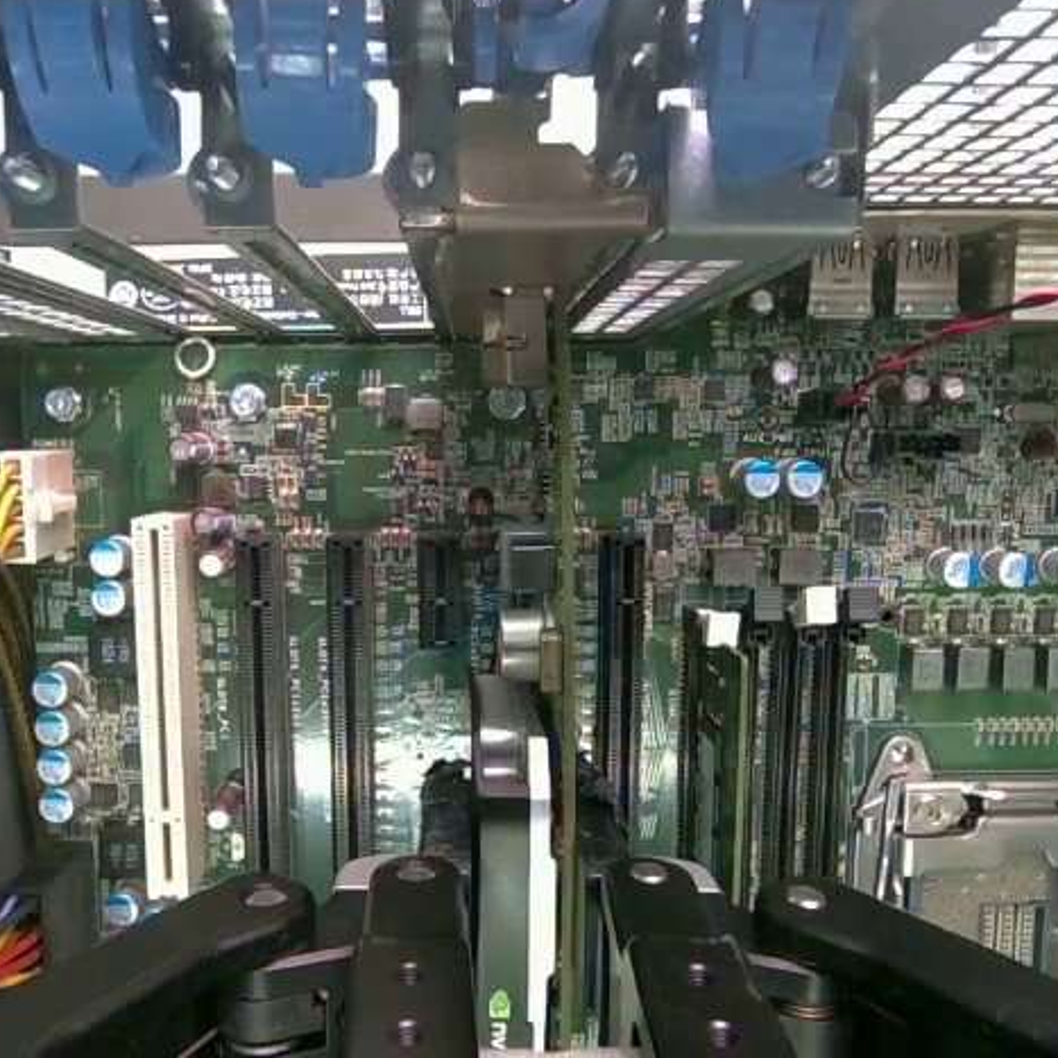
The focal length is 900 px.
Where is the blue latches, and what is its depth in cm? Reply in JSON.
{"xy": [87, 73], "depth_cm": 7.5}
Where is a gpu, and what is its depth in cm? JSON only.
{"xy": [517, 764], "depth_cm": 13.5}
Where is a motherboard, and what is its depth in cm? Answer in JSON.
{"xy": [1018, 427], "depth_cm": 20.1}
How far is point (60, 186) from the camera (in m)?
0.091
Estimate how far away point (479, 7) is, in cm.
8.0
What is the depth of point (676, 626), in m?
0.205
